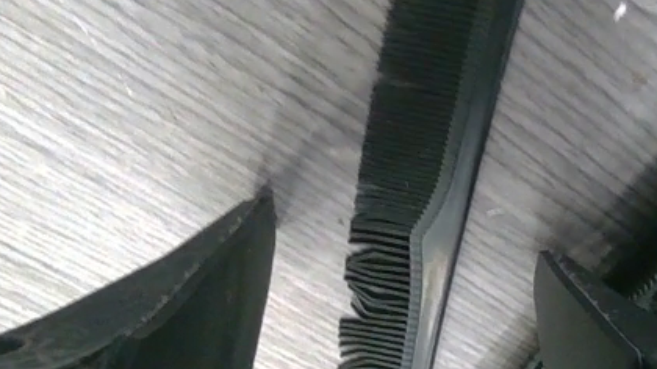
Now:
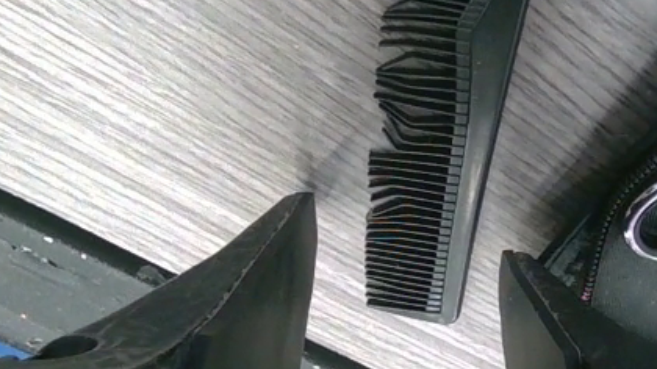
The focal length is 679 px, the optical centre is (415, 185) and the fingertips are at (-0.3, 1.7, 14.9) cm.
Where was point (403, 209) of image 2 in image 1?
[367, 364]
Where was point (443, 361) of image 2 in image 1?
out of view
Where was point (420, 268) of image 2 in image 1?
out of view
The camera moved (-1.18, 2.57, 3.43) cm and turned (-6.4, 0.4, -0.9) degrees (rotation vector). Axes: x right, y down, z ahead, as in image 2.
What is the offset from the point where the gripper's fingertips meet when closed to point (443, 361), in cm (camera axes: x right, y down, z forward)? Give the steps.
In image 1: out of view, so can't triangulate
Estimated depth: about 19.8 cm
Right of the camera = (x - centre x) * depth / focal length = (443 - 415) * 19.8 / 679 = 0.8 cm
Down from the camera = (y - centre y) * depth / focal length = (361 - 185) * 19.8 / 679 = 5.1 cm
Offset = (right, down, depth) - fingertips = (0.8, 5.1, 19.8) - (-0.3, 1.7, 14.9) = (1.1, 3.4, 4.9) cm
If I closed now, would that point be between the fingertips? no
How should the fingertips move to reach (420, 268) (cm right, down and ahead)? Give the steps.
In image 1: out of view, so can't triangulate
Estimated depth: about 15.8 cm
Right of the camera = (x - centre x) * depth / focal length = (420 - 415) * 15.8 / 679 = 0.1 cm
Down from the camera = (y - centre y) * depth / focal length = (268 - 185) * 15.8 / 679 = 1.9 cm
Offset = (right, down, depth) - fingertips = (0.1, 1.9, 15.8) - (-0.3, 1.7, 14.9) = (0.4, 0.2, 0.9) cm
If I closed now, would that point be between the fingertips? yes
